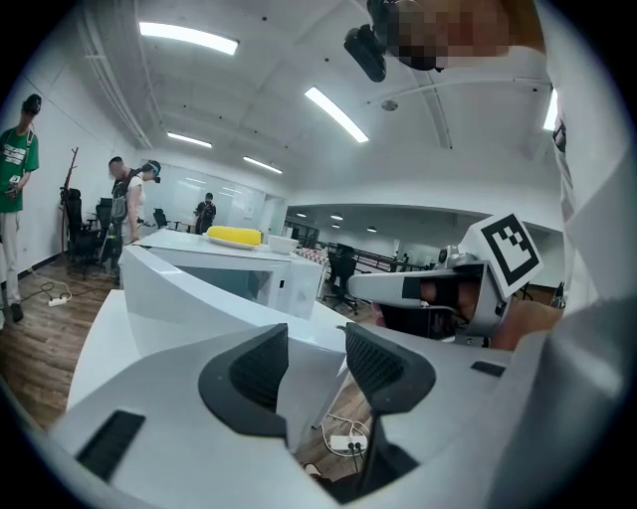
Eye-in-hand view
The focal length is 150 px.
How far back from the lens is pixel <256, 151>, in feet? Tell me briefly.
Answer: It's about 14.5 feet away.
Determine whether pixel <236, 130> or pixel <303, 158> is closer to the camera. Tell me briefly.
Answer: The closer one is pixel <236, 130>.
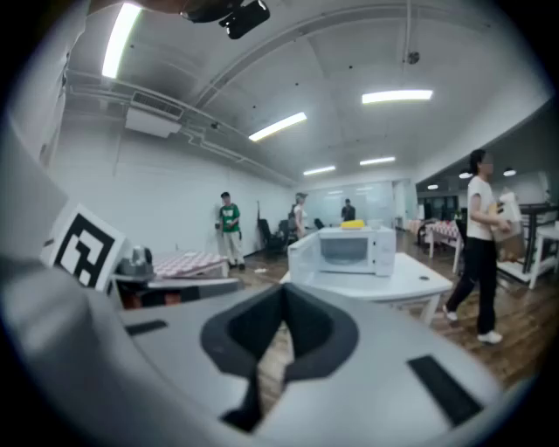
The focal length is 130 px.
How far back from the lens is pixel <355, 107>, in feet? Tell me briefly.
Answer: It's about 8.1 feet away.
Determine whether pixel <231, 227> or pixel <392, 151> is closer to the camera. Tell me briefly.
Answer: The closer one is pixel <231, 227>.
